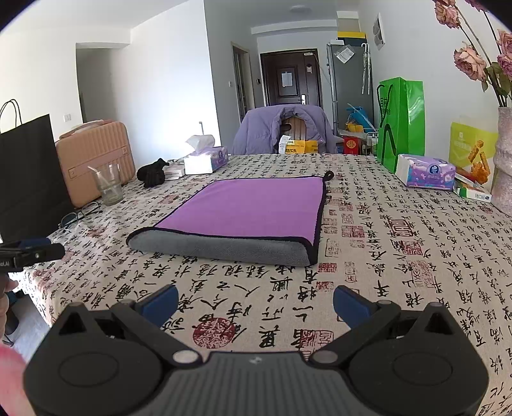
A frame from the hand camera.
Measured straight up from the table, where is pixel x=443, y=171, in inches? 2.0 in
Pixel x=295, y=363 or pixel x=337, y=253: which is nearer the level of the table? Pixel x=337, y=253
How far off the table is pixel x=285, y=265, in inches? 0.0 in
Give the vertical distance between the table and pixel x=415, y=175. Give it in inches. 1.3 in
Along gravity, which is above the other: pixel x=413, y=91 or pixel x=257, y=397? Pixel x=413, y=91
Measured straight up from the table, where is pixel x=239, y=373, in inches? 5.0 in
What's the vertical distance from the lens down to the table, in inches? 7.1 in
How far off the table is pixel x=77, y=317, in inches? 5.1 in
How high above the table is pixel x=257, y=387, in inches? 5.0 in
